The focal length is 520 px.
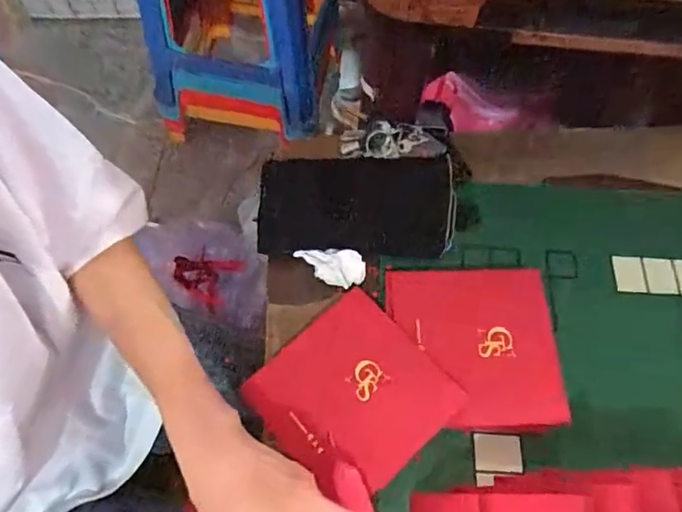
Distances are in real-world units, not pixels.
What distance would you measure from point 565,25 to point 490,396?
32.9 cm

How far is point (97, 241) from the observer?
398mm

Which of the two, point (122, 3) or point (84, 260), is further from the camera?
point (122, 3)

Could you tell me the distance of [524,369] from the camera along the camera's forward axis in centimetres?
44.3

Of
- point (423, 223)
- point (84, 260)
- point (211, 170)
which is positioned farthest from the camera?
point (211, 170)

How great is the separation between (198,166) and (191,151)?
37mm

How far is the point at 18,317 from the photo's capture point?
0.344 metres

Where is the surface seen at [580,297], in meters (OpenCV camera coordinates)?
(0.239, 0.041, 0.514)

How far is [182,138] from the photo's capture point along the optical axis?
1164 millimetres

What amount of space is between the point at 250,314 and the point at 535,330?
1.585 ft

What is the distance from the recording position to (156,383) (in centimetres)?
37.8

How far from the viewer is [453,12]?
0.443m

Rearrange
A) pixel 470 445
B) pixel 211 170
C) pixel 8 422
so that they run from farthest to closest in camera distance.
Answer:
pixel 211 170, pixel 470 445, pixel 8 422

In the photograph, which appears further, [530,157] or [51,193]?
[530,157]

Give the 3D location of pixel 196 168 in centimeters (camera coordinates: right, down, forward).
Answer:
(-34.5, -20.8, 123.0)

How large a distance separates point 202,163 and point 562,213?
0.911m

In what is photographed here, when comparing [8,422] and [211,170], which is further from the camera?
[211,170]

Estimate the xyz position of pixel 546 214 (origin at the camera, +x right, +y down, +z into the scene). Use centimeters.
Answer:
(21.3, -4.3, 53.5)

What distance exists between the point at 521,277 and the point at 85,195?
1.217 ft

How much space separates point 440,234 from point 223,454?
11.69 inches

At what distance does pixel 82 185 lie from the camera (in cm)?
38.6

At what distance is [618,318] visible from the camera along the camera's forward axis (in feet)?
1.642

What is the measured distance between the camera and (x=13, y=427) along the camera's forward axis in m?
0.351
